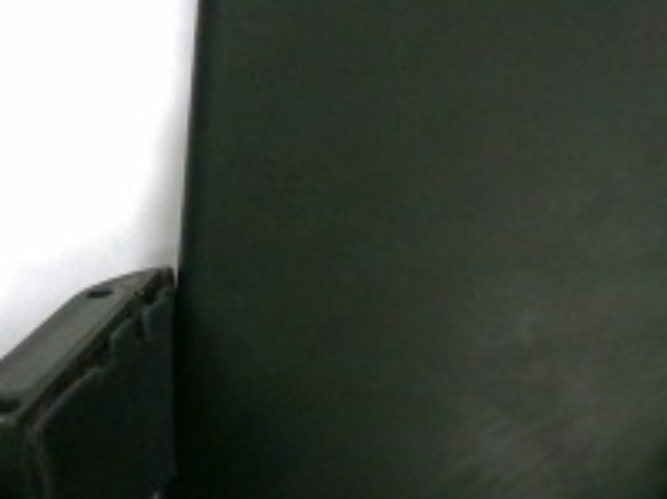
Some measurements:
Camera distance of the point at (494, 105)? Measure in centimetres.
About 10 cm.
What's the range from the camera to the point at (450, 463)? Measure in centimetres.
About 9 cm.
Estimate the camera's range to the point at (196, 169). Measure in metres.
About 0.10 m.
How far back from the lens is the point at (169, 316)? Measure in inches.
About 4 in.
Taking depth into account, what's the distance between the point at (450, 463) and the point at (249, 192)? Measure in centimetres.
About 4 cm.
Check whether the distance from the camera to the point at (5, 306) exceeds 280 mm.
No.
